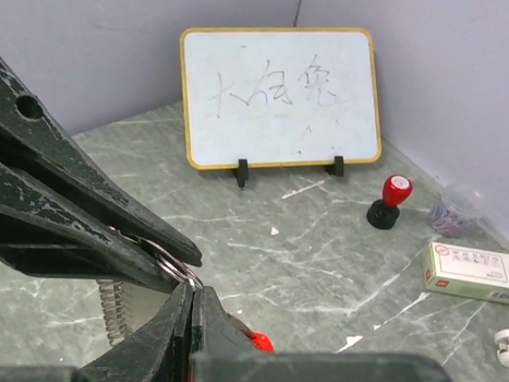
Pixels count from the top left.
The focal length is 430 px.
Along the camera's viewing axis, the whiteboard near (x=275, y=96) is 25.3 in out.
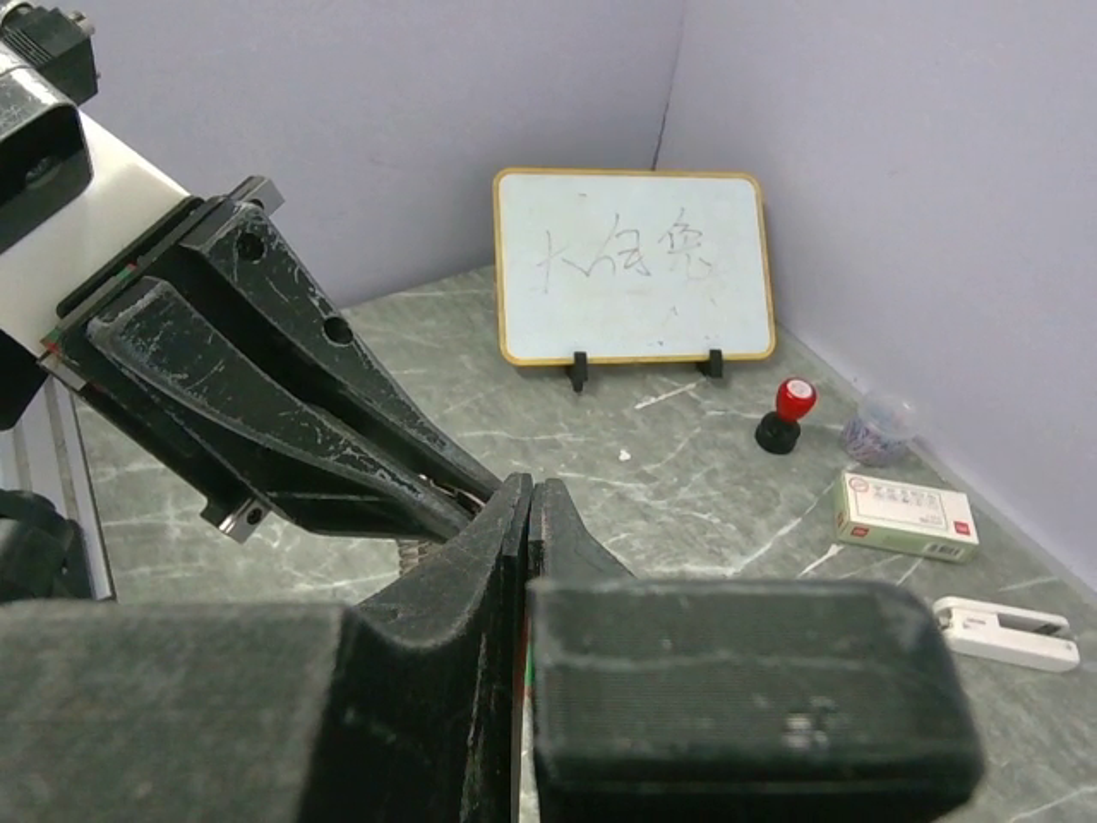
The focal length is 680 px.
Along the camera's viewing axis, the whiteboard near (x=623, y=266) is 28.3 in out.
